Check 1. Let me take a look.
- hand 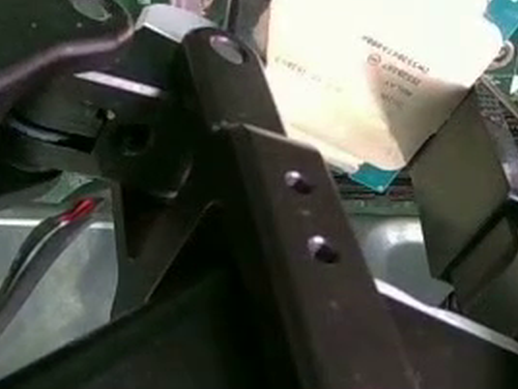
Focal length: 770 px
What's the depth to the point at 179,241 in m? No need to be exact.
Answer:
0.10m.
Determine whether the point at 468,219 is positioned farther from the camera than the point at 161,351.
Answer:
Yes.
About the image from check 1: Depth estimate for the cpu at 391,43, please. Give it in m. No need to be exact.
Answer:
0.14m.
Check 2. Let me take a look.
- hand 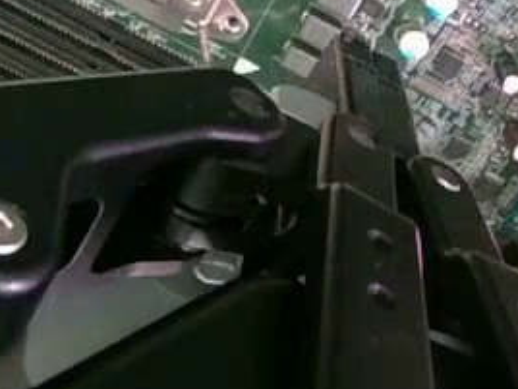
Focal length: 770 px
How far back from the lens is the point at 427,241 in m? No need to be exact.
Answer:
0.11m.
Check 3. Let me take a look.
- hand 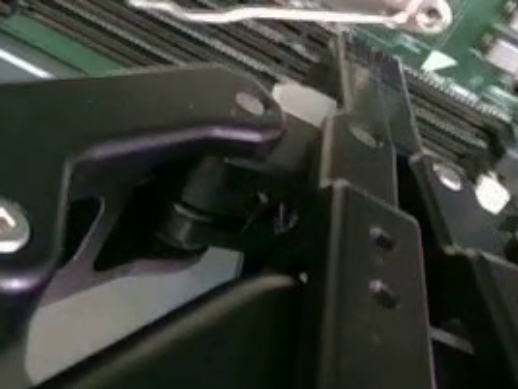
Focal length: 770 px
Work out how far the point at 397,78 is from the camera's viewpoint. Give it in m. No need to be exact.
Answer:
0.15m.
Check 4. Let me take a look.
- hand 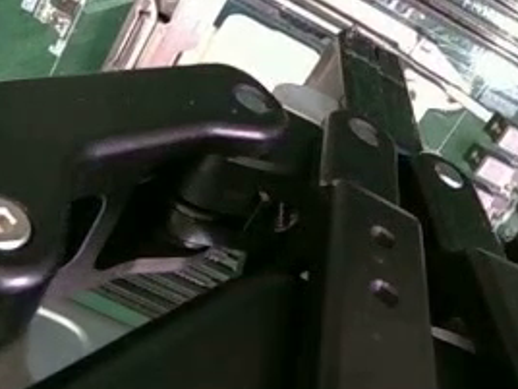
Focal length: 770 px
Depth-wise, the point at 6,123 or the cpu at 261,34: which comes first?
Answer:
The point at 6,123.
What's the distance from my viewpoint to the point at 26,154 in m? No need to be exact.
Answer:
0.08m.
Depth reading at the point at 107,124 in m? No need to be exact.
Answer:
0.10m.
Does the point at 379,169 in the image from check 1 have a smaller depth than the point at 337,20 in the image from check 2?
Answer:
Yes.
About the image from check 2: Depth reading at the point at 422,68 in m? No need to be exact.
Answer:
0.21m.
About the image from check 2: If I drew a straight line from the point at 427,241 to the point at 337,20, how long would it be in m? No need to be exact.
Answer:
0.11m.
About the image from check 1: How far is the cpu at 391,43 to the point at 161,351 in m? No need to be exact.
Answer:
0.09m.
